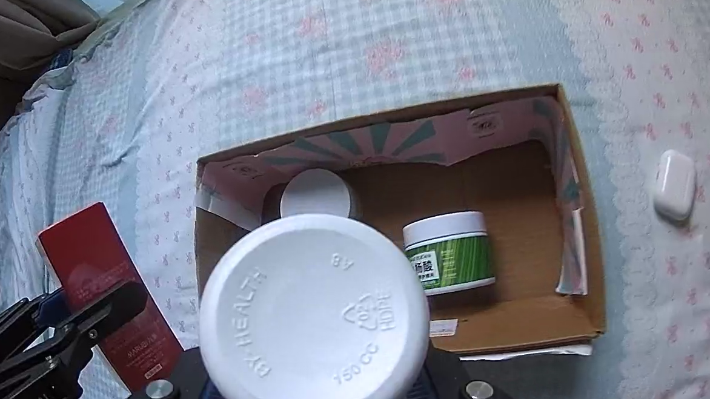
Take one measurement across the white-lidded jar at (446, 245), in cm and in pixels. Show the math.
Real span ~ 5.5 cm
Edges: (440, 214), (456, 290)
Span in the image = sqrt((456 - 440)**2 + (290 - 214)**2) = 78 px
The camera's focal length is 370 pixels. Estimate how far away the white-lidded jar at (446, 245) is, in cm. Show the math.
Distance from the camera = focal length * real span / span in the image = 370 * 5.5 / 78 = 26.1 cm
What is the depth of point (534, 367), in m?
0.261
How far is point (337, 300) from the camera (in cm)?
8.0
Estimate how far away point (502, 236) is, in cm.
28.7
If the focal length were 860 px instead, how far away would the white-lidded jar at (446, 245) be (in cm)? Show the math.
Distance from the camera = focal length * real span / span in the image = 860 * 5.5 / 78 = 60.6 cm
